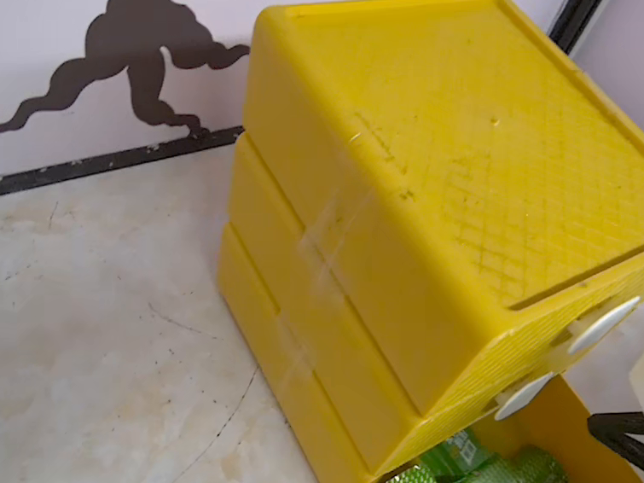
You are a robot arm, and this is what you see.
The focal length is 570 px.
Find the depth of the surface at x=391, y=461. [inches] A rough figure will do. 12 in from the camera.
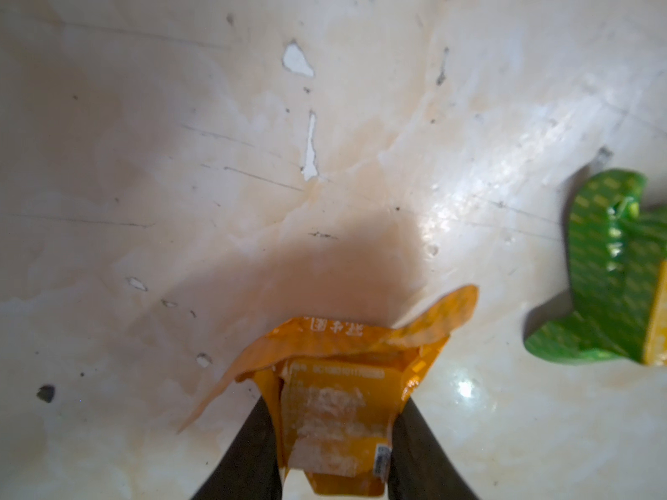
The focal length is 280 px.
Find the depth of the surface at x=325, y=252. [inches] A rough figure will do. 3 in from the camera.
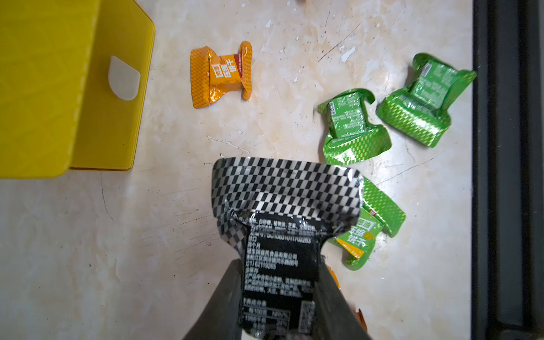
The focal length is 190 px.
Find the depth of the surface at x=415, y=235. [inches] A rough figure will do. 8 in from the camera.
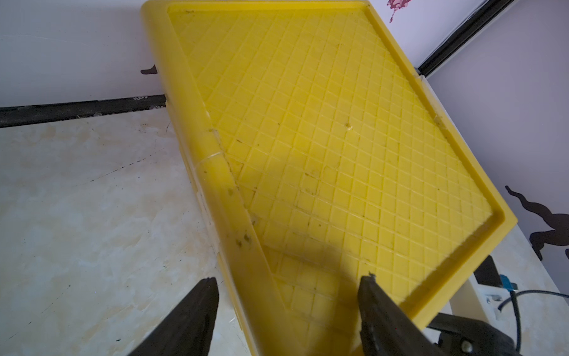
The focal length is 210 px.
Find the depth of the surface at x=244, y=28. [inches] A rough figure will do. 5 in from the camera.
